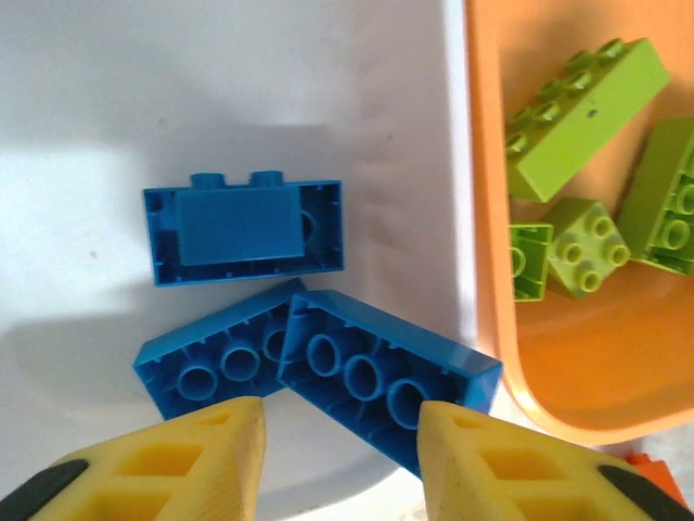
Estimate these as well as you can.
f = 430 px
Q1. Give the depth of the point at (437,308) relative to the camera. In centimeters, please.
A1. About 13.0 cm from the camera.

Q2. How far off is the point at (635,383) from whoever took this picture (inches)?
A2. 6.5 in, roughly.

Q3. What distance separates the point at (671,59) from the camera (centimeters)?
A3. I'd estimate 18.7 cm.

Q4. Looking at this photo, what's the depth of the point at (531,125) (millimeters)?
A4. Approximately 160 mm.

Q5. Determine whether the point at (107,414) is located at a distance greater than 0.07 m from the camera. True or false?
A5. True

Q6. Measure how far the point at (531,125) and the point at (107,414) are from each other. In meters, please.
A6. I'd say 0.199 m.

